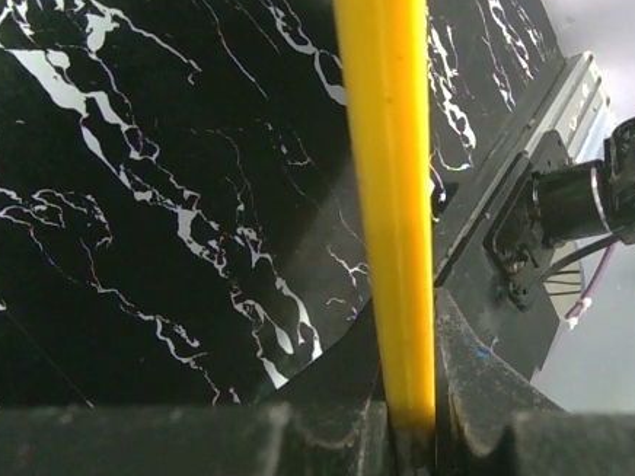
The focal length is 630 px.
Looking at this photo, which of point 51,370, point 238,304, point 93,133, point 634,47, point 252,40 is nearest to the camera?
point 51,370

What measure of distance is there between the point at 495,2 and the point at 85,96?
0.420 m

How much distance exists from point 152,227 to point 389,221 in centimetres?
22.1

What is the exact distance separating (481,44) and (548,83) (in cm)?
13.9

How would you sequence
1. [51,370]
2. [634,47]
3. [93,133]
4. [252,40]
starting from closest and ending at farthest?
[51,370] < [93,133] < [252,40] < [634,47]

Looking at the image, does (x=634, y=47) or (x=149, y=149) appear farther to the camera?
(x=634, y=47)

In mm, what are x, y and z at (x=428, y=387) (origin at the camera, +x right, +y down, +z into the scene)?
(15, 19, 81)

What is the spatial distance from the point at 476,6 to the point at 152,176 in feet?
1.209

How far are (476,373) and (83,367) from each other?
18.4 centimetres

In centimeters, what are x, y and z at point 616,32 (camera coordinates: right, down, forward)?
(34.1, -23.5, 66.8)

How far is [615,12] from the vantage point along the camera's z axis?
0.657 m

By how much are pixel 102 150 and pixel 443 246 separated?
0.775 ft

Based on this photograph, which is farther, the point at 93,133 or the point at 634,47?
the point at 634,47

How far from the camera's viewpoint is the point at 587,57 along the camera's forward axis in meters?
0.695

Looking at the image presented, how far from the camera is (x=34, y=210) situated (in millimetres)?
238

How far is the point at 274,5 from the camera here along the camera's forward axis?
343 millimetres

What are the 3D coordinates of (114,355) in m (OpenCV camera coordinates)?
(-0.073, 0.043, 0.248)

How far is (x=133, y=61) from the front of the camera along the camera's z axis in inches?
10.91

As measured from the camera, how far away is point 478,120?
1.597 feet

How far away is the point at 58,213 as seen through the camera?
0.244 m

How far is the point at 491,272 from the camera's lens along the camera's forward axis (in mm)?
454

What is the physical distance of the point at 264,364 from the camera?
0.966 ft

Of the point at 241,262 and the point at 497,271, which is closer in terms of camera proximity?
the point at 241,262
